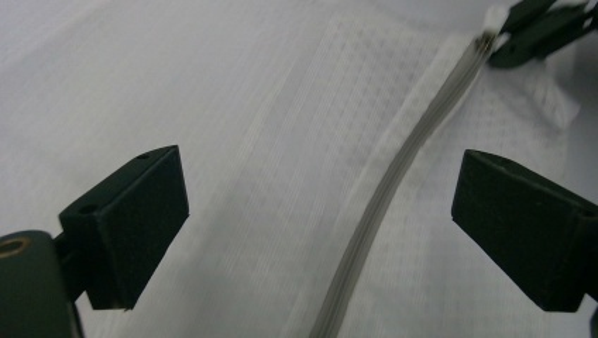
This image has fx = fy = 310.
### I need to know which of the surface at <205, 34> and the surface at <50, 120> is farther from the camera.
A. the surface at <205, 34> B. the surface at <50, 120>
A

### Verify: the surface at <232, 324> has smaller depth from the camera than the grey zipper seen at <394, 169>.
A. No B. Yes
B

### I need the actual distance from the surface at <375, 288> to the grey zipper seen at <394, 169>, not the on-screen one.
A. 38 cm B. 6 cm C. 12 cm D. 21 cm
B

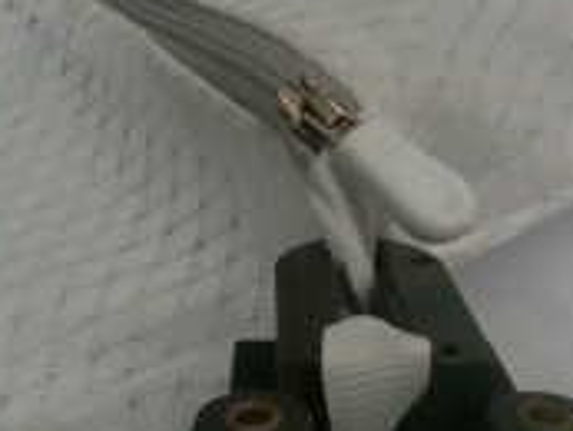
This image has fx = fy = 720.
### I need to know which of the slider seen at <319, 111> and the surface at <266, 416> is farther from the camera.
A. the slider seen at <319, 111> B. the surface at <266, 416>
A

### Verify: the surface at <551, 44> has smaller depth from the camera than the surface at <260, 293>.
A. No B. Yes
A

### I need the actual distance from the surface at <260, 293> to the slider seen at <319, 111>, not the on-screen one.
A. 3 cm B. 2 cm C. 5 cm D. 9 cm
A

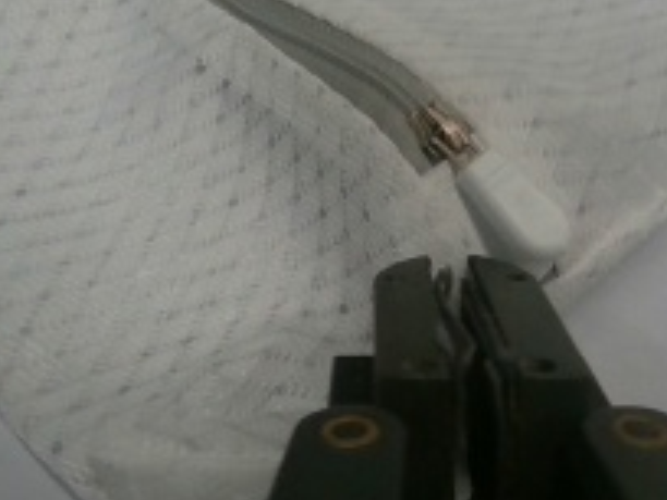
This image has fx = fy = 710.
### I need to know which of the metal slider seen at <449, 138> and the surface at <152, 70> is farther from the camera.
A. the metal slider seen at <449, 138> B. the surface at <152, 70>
B

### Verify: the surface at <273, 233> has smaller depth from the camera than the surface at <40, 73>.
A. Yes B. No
A

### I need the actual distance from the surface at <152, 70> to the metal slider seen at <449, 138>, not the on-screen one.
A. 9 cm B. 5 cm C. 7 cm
C

